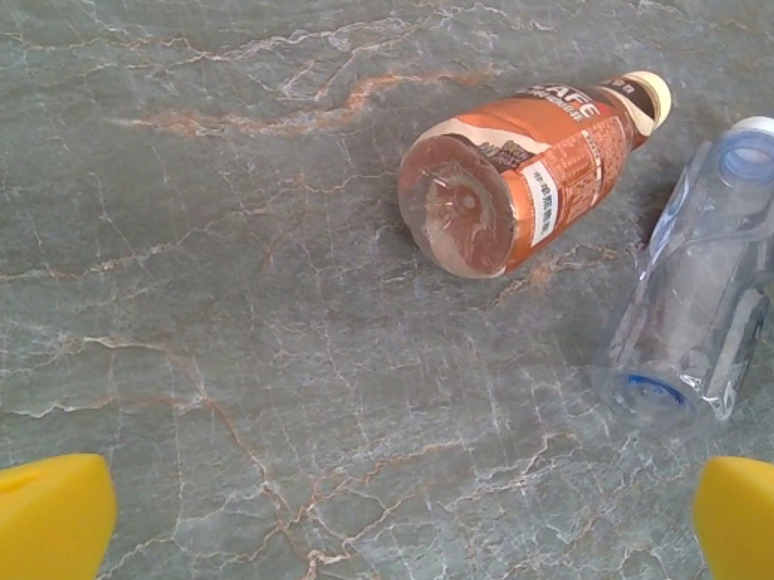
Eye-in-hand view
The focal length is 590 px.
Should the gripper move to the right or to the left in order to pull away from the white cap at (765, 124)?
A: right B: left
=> B
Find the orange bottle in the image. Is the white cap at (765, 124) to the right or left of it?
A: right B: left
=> A
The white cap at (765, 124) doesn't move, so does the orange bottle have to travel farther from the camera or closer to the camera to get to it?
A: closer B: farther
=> B
